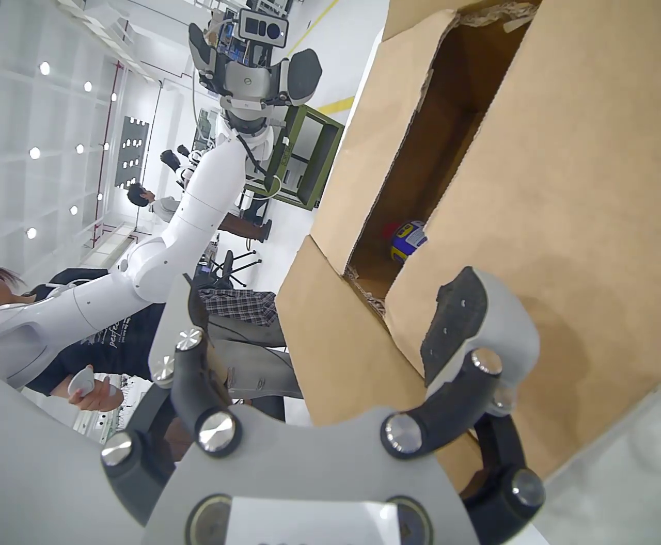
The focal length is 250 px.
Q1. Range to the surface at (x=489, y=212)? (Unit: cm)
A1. 12.8 cm

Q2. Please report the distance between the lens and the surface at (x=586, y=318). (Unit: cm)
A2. 8.9 cm

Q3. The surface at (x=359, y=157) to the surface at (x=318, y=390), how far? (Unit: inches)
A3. 9.2 in

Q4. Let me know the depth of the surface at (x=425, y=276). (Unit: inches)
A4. 6.2 in

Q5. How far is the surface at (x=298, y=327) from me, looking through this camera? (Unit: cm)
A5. 28.9 cm

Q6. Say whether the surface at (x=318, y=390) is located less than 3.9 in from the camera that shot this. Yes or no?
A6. No

